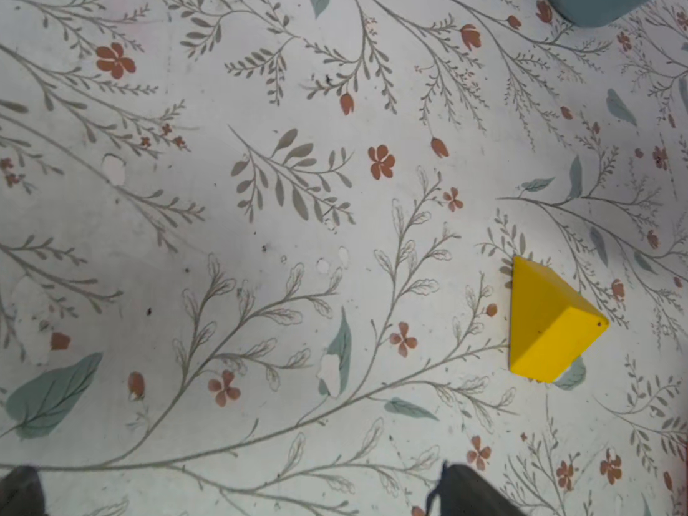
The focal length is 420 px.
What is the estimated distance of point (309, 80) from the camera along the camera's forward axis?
0.654 feet

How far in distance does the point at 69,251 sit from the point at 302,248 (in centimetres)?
9.3

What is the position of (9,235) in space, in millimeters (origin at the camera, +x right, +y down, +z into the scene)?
(-113, -7, 121)

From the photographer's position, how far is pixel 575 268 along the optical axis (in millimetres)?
279

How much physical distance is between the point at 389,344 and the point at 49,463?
14.1 cm

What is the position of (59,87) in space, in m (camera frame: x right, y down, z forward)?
(-0.106, -0.060, 0.137)

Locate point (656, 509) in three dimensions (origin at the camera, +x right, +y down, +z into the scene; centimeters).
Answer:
(16.5, 12.9, 28.0)

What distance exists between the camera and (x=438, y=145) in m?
0.237

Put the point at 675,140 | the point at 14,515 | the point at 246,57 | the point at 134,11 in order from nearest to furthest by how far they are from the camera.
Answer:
the point at 14,515
the point at 134,11
the point at 246,57
the point at 675,140

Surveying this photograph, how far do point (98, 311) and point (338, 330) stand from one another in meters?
0.098

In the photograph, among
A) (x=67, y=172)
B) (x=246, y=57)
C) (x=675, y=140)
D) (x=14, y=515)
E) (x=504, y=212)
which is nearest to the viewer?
(x=14, y=515)

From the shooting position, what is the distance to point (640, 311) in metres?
0.305

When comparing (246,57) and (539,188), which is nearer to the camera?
(246,57)

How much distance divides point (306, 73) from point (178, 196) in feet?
0.284

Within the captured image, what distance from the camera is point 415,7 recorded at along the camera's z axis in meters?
0.245

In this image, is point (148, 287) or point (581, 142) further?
point (581, 142)

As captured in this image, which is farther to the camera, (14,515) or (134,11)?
(134,11)

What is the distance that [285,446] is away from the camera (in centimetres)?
16.6

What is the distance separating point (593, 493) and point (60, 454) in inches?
10.23

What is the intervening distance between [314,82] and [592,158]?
19.8 centimetres

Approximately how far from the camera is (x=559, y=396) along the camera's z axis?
25.4 cm

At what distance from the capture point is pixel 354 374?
0.188 m

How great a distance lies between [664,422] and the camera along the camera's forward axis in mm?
298
